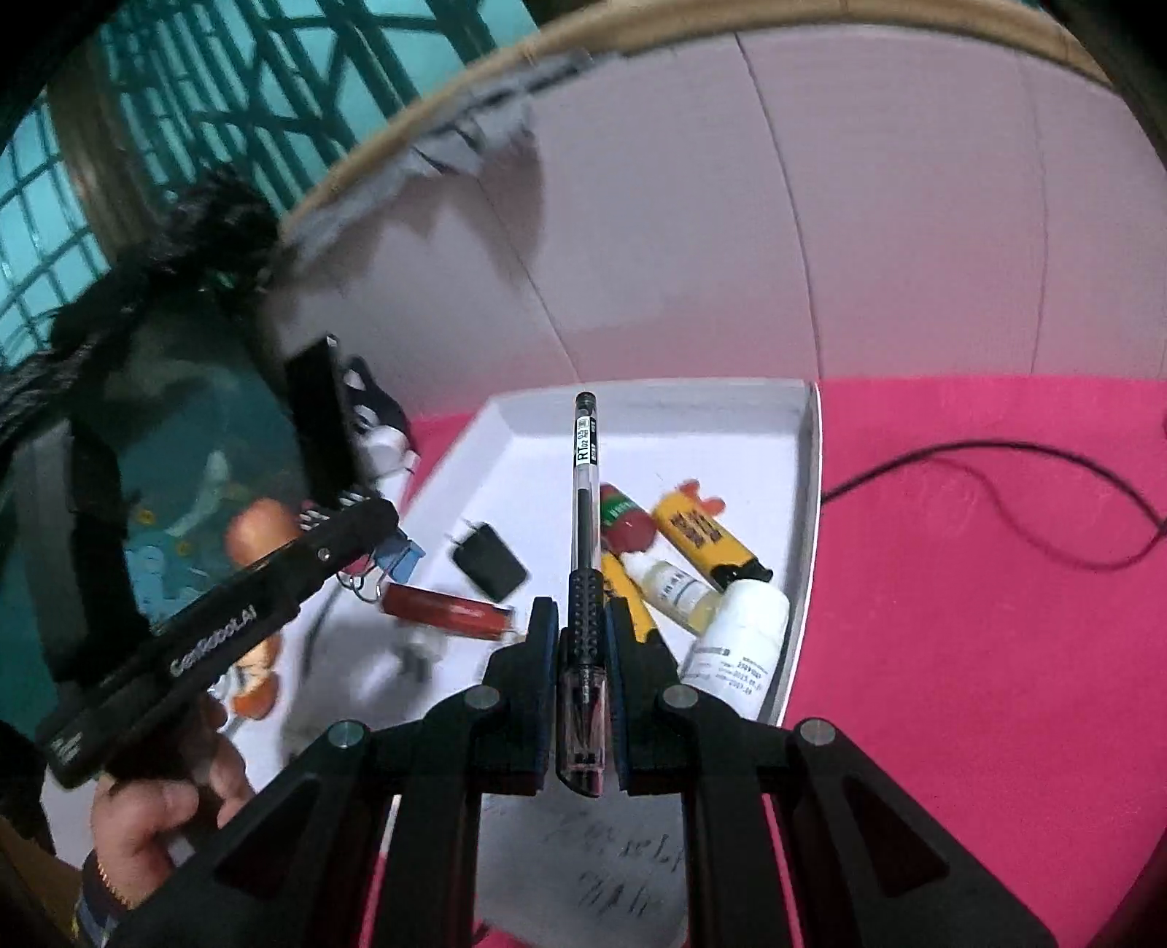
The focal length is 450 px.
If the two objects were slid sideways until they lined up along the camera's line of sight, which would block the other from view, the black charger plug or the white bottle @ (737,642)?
the white bottle
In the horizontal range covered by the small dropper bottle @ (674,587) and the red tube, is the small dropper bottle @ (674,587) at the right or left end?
right
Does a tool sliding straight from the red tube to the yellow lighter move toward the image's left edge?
no
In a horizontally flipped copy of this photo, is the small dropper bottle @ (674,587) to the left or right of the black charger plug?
left
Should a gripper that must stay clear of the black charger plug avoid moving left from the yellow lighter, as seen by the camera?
yes
